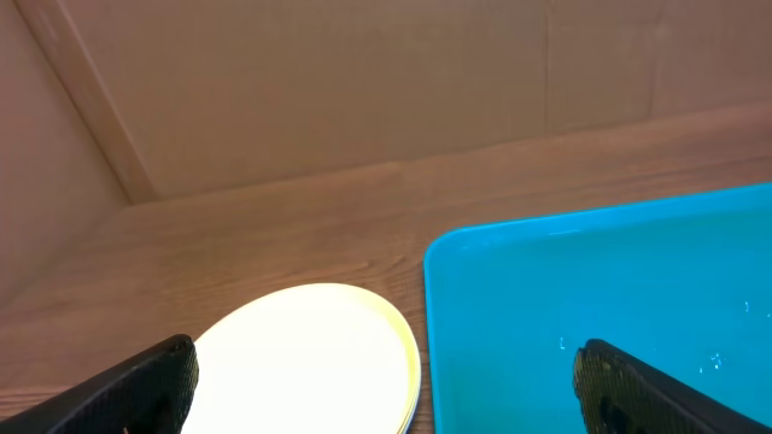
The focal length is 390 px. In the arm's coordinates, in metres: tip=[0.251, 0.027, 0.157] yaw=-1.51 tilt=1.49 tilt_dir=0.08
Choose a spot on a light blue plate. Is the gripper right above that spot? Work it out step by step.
Light blue plate: at (639, 275)
Spot straight below the gripper: below the picture
Offset right in the picture ≈ 0.178 m
Offset up in the picture ≈ 0.181 m
Picture right, in the arm's axes = (cos(yaw), sin(yaw)) = (cos(-1.51), sin(-1.51)) = (0.061, -0.998)
Picture up, in the arm's axes = (-sin(yaw), cos(yaw)) = (0.998, 0.061)
Move = offset right · picture right + offset up · picture up = 0.178 · (0.061, -0.998) + 0.181 · (0.998, 0.061) = (0.191, -0.167) m
New position = tip + move = (0.251, 0.027) + (0.191, -0.167) = (0.442, -0.140) m
Length of the move = √(0.191² + (-0.167)²) = 0.254 m
Lined up (within 0.02 m)? 0.254 ≥ 0.02, so no
